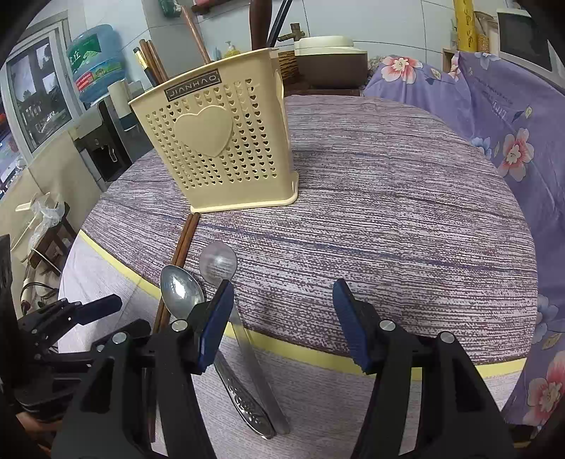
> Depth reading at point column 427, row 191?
19.9 cm
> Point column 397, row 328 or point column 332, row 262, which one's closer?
Point column 397, row 328
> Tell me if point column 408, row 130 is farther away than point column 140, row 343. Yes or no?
Yes
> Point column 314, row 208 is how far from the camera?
21.5 cm
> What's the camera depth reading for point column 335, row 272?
16.4 cm
